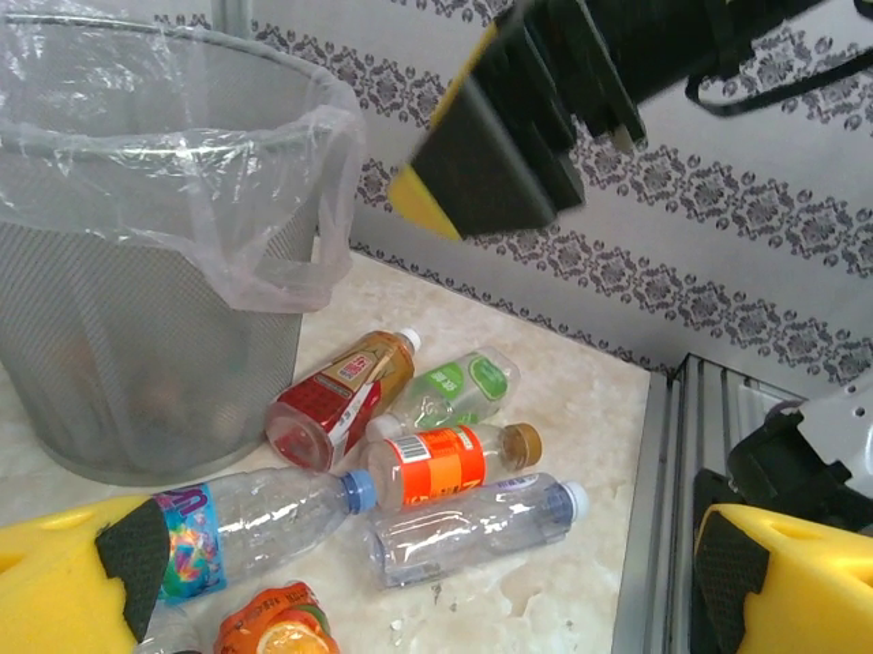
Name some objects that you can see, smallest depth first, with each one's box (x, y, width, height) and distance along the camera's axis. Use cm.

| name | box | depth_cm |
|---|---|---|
| mesh trash can | [0, 14, 363, 471] | 24.9 |
| orange plastic package | [213, 582, 127, 72] | 29.8 |
| clear plastic bottle | [154, 467, 222, 137] | 33.4 |
| clear plastic bottle | [367, 473, 222, 114] | 38.1 |
| bottle with orange label | [364, 424, 178, 86] | 39.8 |
| bottle with colorful label | [265, 328, 156, 143] | 41.5 |
| bottle with green label | [367, 346, 153, 95] | 49.2 |

